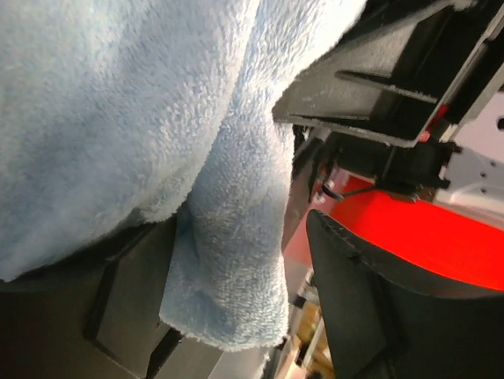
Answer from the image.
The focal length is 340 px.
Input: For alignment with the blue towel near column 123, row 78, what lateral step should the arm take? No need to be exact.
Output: Left 3 cm
